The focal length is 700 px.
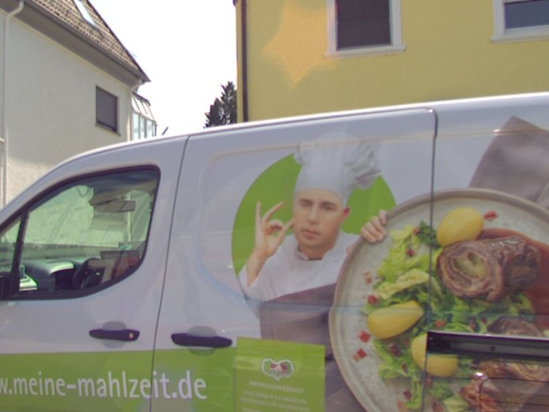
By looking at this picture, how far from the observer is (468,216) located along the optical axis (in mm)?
2072

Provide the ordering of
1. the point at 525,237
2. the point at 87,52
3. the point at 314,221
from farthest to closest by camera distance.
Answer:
the point at 87,52 > the point at 314,221 > the point at 525,237

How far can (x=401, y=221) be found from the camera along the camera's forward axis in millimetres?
2169

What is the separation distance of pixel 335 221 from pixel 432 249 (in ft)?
1.07

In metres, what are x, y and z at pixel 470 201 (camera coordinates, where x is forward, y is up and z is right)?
(2.08, 0.01, 0.54)

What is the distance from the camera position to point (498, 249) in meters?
2.01

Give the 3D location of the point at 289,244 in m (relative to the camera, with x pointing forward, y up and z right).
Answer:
(2.29, -0.12, 0.04)

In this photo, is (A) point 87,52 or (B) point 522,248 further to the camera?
(A) point 87,52

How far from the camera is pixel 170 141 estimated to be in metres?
2.72

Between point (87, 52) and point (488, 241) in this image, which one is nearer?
point (488, 241)

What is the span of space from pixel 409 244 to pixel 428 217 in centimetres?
9

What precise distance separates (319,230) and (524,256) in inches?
23.1

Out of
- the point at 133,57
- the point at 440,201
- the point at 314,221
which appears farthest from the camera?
the point at 133,57

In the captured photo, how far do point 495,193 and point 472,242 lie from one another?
15cm

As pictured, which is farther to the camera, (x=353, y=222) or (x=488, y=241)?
(x=353, y=222)

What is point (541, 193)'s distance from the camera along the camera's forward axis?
2015mm

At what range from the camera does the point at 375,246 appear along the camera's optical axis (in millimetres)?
2143

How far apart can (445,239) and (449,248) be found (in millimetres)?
29

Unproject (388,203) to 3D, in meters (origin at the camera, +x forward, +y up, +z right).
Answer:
(2.20, 0.01, 0.33)

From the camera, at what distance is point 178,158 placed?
260 cm

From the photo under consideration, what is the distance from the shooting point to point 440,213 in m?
2.12

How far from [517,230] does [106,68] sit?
22.3 metres

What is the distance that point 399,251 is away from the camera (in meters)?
2.28
